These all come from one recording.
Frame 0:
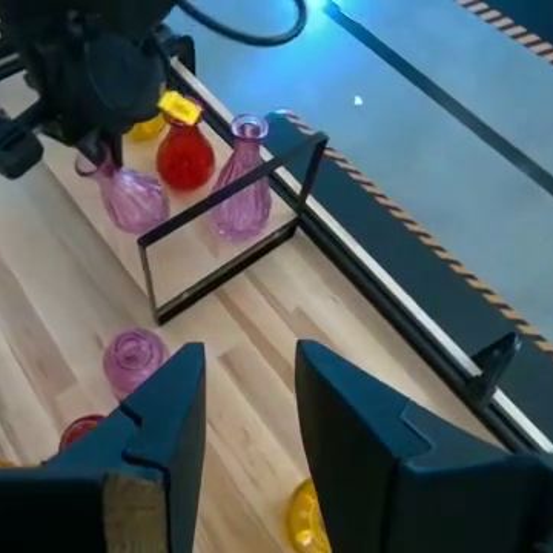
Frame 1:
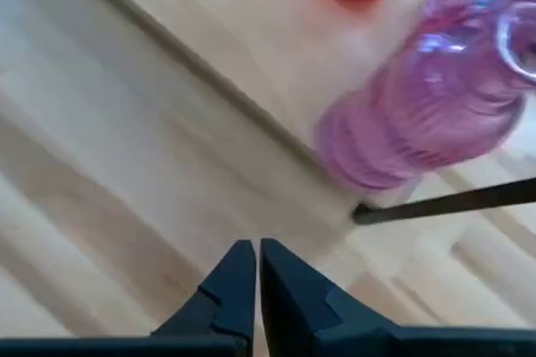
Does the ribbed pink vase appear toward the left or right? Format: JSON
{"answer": "right"}
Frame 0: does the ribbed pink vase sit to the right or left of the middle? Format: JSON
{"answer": "left"}
